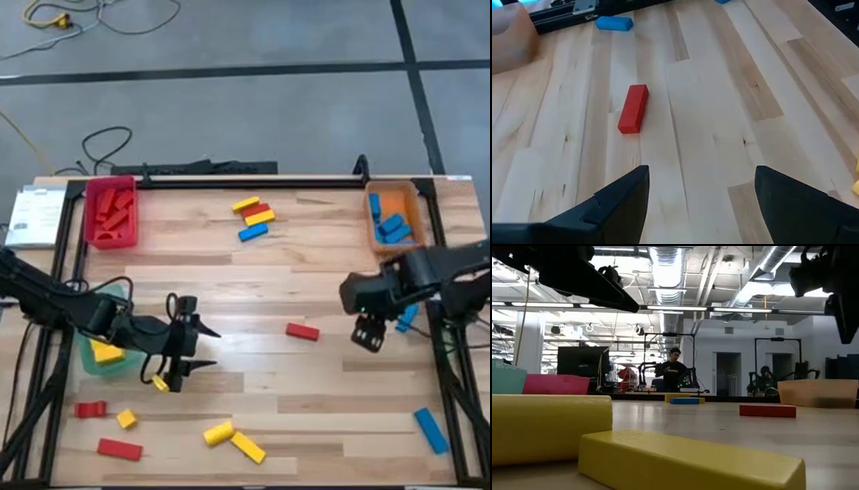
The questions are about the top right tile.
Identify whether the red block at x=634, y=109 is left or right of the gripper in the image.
For the red block at x=634, y=109, it's left.

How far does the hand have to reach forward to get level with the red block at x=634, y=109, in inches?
Roughly 8.2 inches.

